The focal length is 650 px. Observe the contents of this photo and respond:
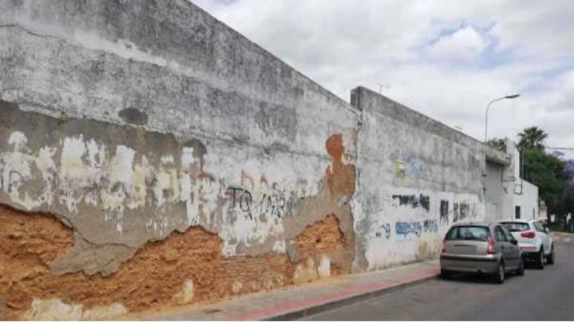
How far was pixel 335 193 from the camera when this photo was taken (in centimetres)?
1531

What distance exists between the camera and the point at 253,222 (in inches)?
486

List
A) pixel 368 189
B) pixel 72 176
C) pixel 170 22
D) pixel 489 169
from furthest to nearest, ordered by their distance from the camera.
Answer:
pixel 489 169 → pixel 368 189 → pixel 170 22 → pixel 72 176

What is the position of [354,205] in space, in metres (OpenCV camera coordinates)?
(1.68, 1.09, 16.20)

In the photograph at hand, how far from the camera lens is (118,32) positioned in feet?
30.6

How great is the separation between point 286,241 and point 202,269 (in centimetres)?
282

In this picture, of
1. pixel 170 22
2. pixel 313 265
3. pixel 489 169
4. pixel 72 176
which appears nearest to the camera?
pixel 72 176

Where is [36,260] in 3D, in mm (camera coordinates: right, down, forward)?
(-3151, 1246, 8156)

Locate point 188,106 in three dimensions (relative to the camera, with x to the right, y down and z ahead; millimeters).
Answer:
(-1620, -899, 10641)

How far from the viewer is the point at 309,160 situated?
1423cm

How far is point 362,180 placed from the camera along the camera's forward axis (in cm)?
1667

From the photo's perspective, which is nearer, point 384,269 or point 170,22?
point 170,22

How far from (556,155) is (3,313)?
2813 inches

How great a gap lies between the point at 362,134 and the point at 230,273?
21.3 ft

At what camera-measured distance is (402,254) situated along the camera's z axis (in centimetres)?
1941

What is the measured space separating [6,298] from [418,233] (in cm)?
1501

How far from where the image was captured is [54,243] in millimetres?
8352

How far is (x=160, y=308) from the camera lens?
10.0m

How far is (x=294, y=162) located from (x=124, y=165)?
4.92 meters

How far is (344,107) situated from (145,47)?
22.9 feet

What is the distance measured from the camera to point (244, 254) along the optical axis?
1211 centimetres

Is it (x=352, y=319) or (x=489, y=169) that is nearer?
(x=352, y=319)

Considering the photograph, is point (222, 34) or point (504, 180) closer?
point (222, 34)
